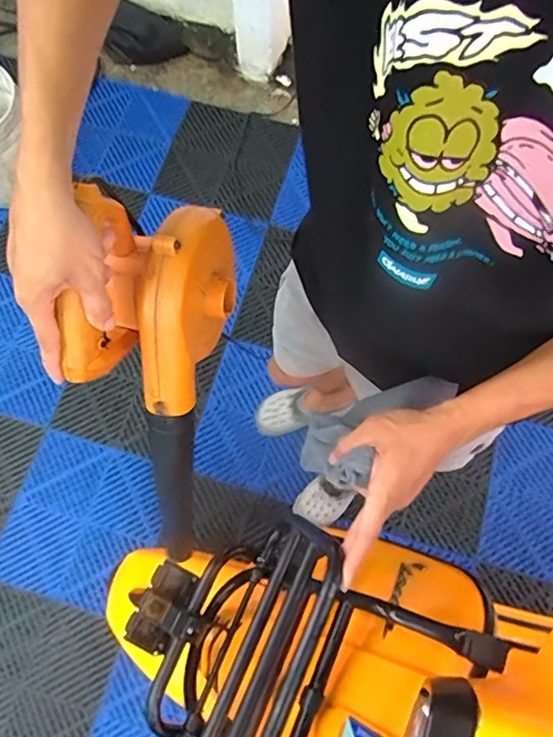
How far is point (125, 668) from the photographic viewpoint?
1312mm

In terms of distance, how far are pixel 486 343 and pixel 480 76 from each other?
11.95 inches

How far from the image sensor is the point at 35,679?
1.302m

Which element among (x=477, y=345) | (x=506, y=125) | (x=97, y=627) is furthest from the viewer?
(x=97, y=627)

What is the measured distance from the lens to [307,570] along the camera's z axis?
534 mm

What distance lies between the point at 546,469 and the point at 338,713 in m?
1.126

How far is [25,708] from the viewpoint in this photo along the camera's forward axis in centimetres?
128.4

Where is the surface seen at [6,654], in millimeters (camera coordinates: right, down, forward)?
(-656, 696, 1319)

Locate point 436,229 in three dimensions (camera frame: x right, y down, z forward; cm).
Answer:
(11.4, -9.9, 38.7)

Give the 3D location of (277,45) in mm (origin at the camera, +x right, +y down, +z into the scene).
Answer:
(4, -1054, 1769)

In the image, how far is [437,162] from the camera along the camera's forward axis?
333 mm

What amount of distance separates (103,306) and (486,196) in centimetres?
30.4

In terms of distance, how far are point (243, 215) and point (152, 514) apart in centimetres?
93.1

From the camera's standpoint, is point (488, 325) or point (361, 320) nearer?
point (488, 325)

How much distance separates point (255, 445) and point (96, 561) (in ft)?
1.645

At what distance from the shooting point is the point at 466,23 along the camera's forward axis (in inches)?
10.25

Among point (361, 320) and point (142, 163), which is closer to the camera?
point (361, 320)

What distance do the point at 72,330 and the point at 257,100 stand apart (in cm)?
162.7

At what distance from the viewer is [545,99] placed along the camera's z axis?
27.9cm

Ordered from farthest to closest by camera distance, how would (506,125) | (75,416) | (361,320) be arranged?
(75,416), (361,320), (506,125)

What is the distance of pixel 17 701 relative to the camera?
1.288 meters

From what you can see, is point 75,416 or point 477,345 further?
point 75,416

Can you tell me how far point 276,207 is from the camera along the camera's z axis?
1.685 meters
